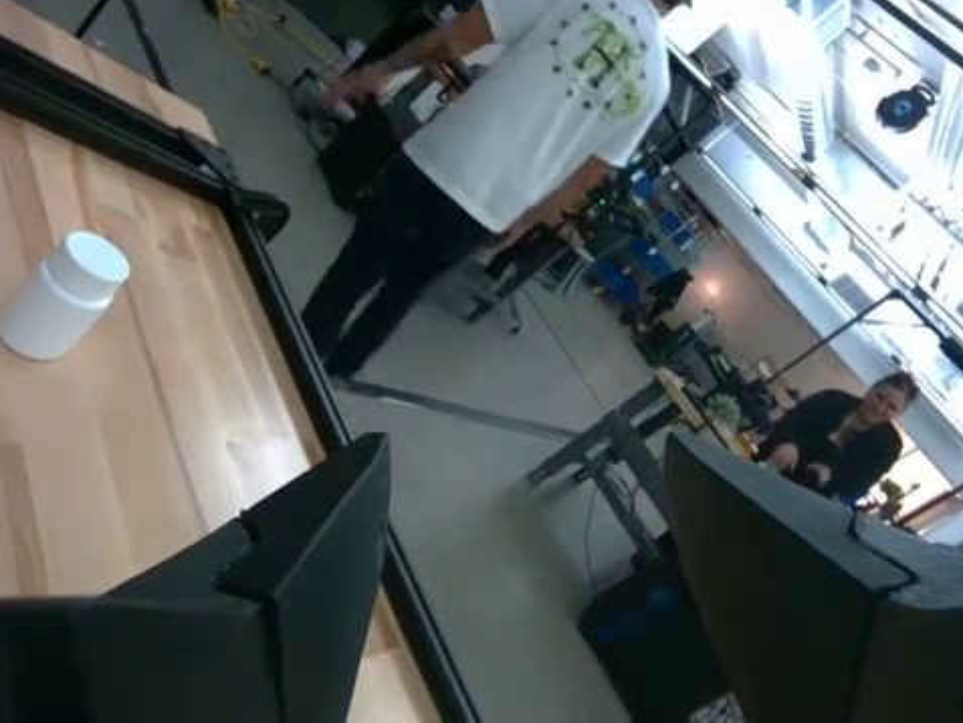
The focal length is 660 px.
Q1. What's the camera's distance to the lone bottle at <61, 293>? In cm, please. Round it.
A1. About 35 cm from the camera.

